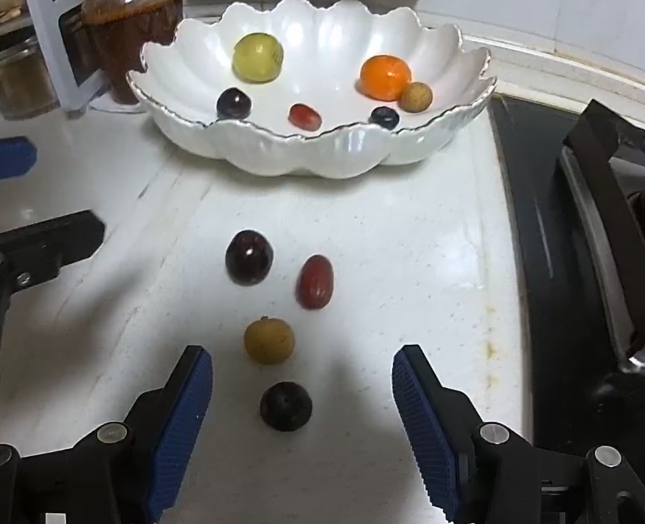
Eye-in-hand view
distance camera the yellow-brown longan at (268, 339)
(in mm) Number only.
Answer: 180
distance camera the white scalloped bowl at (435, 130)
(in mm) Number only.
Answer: 220
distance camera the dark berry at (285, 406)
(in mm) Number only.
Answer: 164
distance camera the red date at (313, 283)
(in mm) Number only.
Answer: 205
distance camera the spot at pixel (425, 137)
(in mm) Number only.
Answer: 225
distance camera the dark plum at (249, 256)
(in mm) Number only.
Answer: 208
